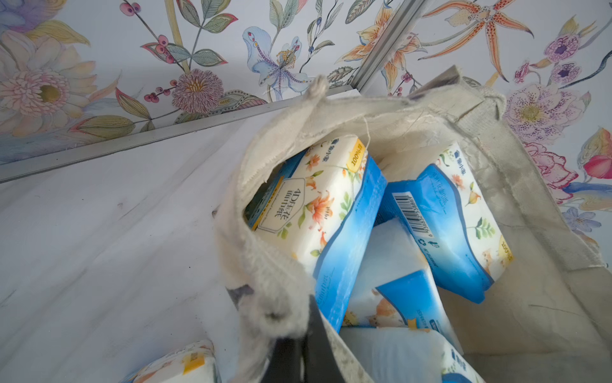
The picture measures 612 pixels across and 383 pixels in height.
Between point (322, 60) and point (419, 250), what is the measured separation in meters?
0.47

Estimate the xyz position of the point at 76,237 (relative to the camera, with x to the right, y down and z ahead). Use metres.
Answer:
(-0.275, 0.058, 0.260)

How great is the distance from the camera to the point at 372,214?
0.486ft

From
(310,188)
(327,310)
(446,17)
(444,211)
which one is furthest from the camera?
(446,17)

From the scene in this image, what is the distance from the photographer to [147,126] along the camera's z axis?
1.173 feet

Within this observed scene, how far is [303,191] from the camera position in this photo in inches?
5.38

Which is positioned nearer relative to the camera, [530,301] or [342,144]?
[342,144]

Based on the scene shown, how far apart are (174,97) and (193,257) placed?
24.0 centimetres

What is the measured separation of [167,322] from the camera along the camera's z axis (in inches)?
10.28

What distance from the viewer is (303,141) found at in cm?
13.8

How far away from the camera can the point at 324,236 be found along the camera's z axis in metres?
0.12

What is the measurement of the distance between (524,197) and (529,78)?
1.109 ft

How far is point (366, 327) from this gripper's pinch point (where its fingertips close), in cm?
11.0

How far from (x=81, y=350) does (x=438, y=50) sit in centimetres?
75.6

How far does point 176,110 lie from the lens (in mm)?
369

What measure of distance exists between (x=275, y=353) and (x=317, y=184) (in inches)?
3.40

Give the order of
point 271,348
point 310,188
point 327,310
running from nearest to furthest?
point 271,348 → point 327,310 → point 310,188

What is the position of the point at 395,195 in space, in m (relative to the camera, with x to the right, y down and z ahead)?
(0.078, 0.007, 0.180)

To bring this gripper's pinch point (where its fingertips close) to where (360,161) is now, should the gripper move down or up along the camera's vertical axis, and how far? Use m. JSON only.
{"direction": "up", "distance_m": 0.067}

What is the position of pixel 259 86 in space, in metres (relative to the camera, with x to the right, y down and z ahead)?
(-0.090, -0.195, 0.448)

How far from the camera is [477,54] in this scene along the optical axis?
17.58 inches

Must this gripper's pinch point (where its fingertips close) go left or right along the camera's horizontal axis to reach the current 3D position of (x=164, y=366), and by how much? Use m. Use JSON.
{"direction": "left", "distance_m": 0.107}

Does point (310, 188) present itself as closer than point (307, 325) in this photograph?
No

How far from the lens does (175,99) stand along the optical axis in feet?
1.16

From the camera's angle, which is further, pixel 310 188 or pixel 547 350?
pixel 547 350

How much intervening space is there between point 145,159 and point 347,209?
33.3 centimetres

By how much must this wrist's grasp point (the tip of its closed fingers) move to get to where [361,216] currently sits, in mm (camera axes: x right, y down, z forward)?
(38, -32, 46)
